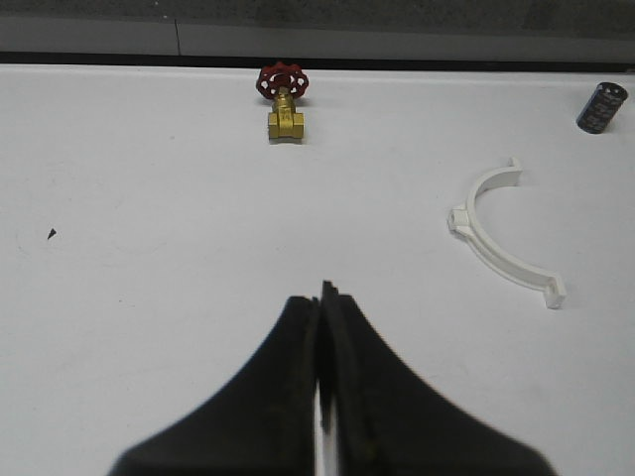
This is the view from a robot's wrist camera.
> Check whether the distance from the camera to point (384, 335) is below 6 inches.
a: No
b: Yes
a
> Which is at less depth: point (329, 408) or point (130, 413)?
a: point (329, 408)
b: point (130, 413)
a
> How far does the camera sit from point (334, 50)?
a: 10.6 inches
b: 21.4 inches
b
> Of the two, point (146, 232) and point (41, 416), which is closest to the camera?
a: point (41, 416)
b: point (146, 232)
a
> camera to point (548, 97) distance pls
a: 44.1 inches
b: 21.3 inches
b
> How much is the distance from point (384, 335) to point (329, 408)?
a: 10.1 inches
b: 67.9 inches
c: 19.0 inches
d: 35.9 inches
a
